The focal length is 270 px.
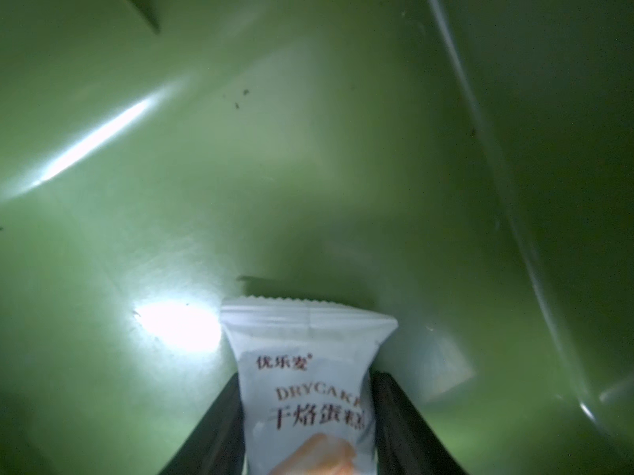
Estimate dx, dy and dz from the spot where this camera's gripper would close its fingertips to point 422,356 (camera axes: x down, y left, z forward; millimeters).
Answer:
(-9, -41, 4)

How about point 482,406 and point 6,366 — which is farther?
point 482,406

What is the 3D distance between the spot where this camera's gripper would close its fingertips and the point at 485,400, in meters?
0.068

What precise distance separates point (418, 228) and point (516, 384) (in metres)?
0.071

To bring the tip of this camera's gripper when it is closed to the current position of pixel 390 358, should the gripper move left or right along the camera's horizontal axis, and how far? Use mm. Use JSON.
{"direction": "right", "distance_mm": 29}

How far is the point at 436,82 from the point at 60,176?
11.6cm

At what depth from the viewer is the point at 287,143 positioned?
0.081m

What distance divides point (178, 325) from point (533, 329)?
0.426ft

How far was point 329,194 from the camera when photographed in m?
0.086

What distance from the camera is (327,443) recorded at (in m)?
0.073

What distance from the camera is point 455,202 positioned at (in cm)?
9.3

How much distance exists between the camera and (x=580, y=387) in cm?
10.9

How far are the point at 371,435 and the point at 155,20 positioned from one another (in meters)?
0.124

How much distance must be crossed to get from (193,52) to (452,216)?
0.094 meters

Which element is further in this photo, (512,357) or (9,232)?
(512,357)

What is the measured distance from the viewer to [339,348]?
7.9 cm

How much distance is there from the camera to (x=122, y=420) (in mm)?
93

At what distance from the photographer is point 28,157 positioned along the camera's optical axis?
0.241 feet

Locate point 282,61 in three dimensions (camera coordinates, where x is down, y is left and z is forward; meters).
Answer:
(-0.048, 0.010, 0.078)

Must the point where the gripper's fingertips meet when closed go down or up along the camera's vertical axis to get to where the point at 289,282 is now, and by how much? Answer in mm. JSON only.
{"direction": "up", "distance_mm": 35}

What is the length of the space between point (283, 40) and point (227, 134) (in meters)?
0.029

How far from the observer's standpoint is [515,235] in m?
0.098

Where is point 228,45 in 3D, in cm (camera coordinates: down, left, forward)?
(-5.2, 2.6, 7.6)

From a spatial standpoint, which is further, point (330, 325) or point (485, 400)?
point (485, 400)

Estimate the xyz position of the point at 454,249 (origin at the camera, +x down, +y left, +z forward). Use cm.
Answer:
(0.4, -4.8, 9.6)
